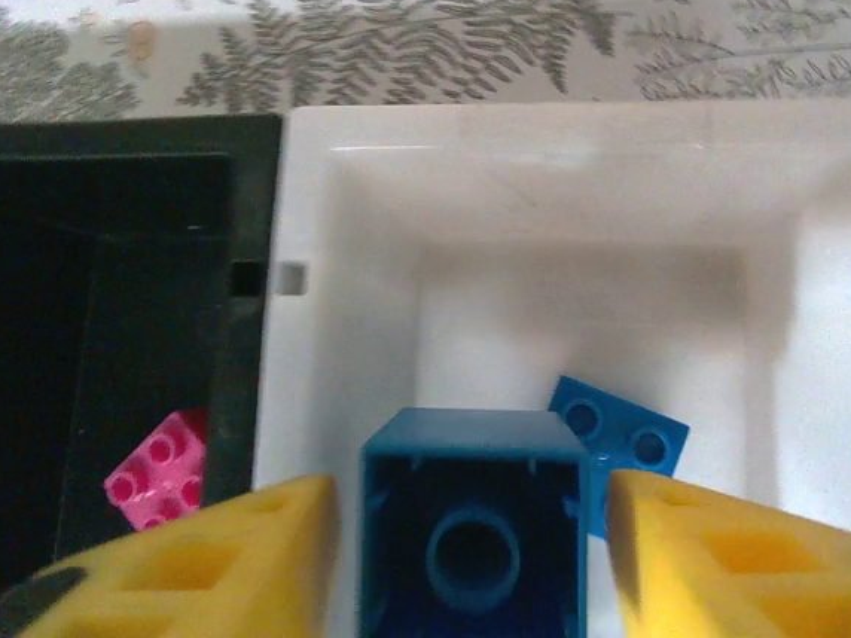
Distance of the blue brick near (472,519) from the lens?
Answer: 87 millimeters
